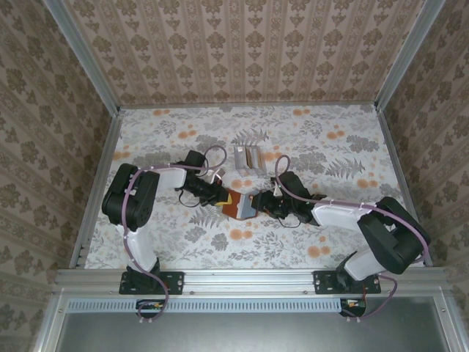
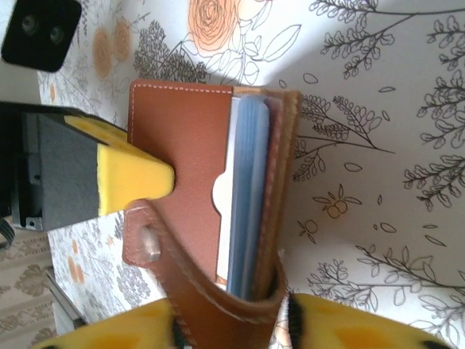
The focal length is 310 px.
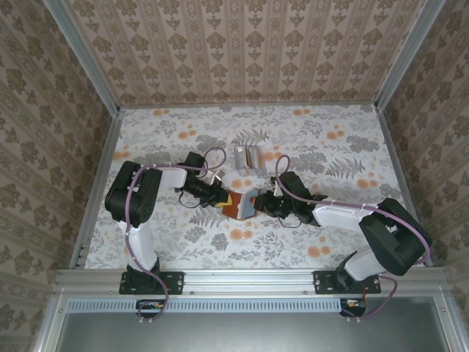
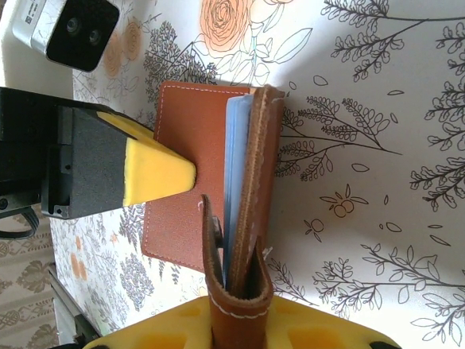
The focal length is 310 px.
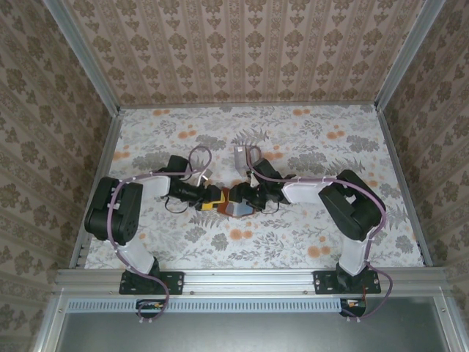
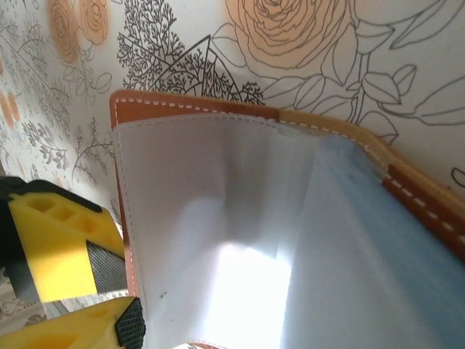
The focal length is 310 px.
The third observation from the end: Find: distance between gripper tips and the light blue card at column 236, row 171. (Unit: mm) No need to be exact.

42 millimeters

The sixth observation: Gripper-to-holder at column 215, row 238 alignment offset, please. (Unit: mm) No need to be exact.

7 millimeters left, then 12 millimeters up

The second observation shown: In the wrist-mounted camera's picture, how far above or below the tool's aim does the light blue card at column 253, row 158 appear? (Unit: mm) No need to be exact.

36 millimeters up

